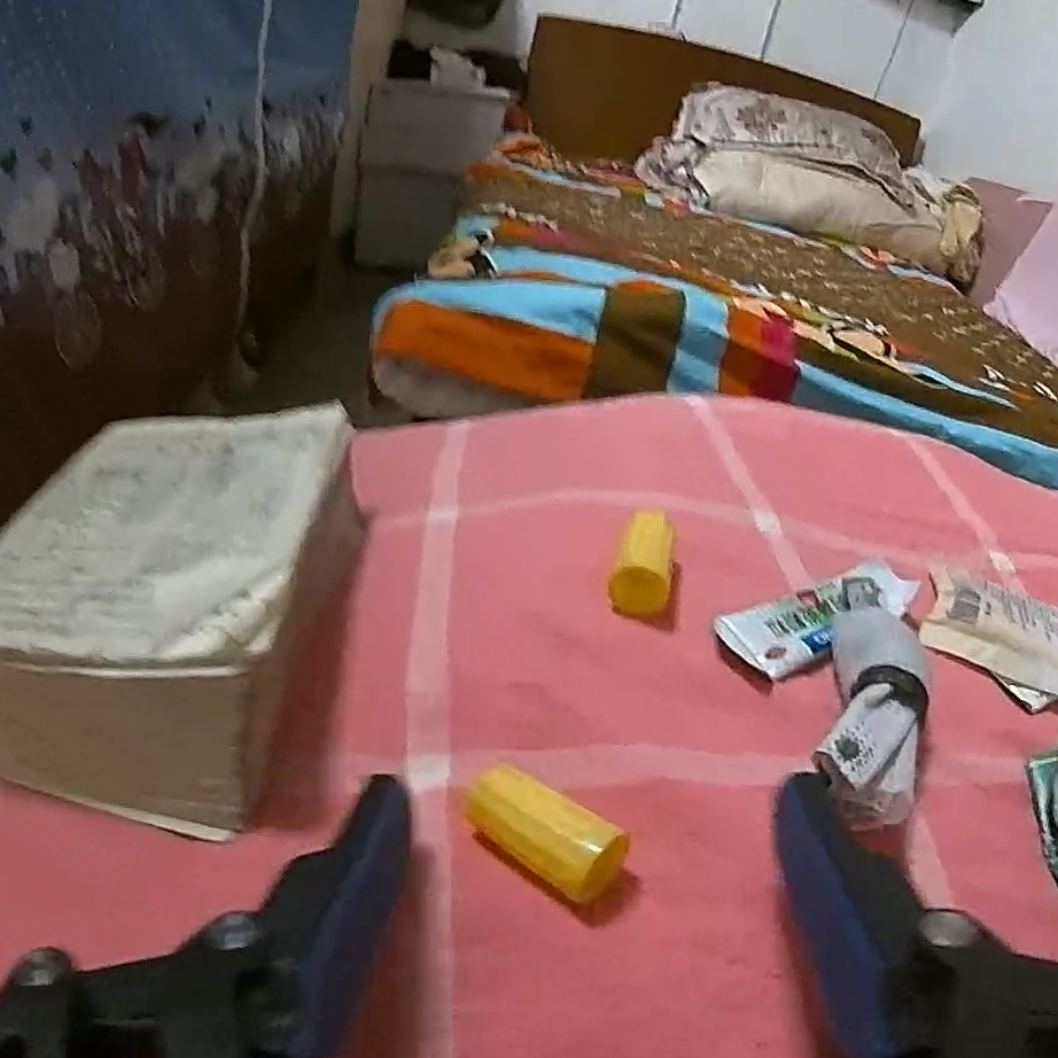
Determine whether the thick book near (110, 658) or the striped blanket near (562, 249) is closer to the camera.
The thick book.
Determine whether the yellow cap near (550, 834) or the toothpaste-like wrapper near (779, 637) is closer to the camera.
The yellow cap.
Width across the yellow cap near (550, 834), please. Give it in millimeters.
15 mm.
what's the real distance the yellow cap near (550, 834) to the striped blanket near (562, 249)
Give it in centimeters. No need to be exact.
89 cm.
